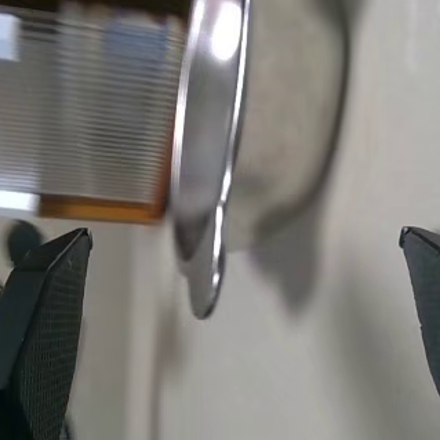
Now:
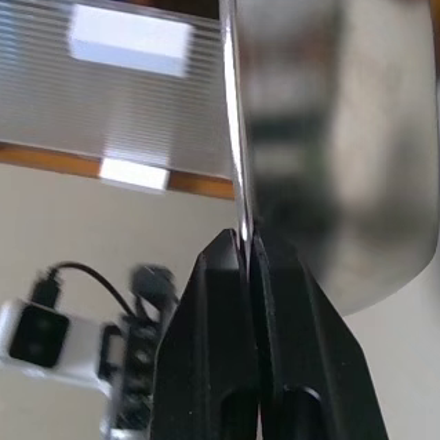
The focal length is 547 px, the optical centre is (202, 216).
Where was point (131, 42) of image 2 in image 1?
out of view
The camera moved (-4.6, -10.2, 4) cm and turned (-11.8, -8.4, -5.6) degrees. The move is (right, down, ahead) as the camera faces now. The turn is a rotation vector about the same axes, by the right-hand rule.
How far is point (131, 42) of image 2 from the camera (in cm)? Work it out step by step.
Match in image 1: out of view, so can't triangulate
Estimated depth ≈ 27.8 cm
